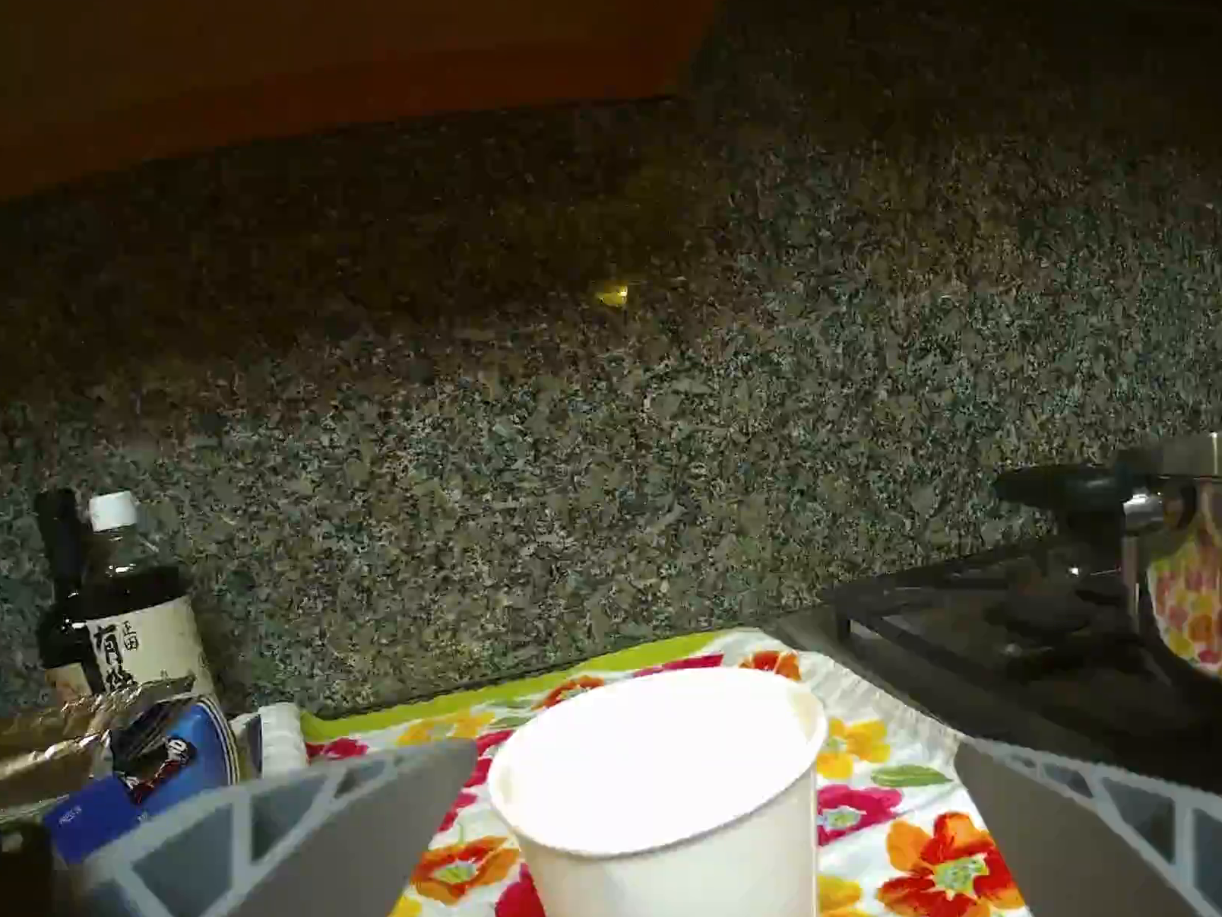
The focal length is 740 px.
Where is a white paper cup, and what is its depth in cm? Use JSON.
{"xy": [656, 796], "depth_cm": 20.9}
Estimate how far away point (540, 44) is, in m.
0.478
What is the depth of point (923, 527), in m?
0.706
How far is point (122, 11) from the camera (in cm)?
31.2
